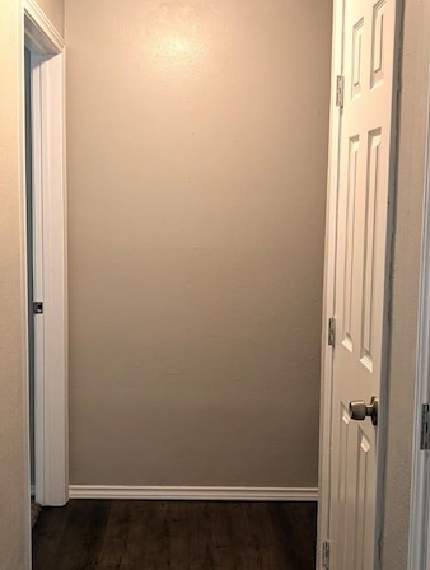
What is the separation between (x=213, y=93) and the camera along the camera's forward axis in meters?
3.44

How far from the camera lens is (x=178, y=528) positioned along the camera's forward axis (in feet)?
10.9

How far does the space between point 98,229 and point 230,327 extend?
2.62 ft

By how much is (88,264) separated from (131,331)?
39cm

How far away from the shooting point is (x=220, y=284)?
139 inches

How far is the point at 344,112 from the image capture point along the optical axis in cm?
232

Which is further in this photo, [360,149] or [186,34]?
[186,34]

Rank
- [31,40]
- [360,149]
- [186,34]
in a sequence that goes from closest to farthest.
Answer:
1. [360,149]
2. [31,40]
3. [186,34]

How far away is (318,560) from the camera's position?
8.60ft

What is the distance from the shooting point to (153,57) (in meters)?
3.41

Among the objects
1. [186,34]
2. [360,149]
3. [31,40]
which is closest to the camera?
[360,149]

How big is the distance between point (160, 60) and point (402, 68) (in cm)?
195

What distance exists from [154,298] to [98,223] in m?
0.45

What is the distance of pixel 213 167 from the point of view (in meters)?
3.48

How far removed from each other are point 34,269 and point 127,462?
42.1 inches

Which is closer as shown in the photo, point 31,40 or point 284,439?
point 31,40

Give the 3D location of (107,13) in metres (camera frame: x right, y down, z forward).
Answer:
(-0.50, -1.27, 3.39)

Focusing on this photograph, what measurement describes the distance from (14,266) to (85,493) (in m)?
1.63

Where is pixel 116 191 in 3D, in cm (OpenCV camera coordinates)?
(-47, -45, 348)

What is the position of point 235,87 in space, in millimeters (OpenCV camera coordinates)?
(99, -936, 3443)

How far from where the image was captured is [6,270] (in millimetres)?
2299

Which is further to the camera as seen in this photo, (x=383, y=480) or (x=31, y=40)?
(x=31, y=40)

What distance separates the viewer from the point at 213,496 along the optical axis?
11.9 feet
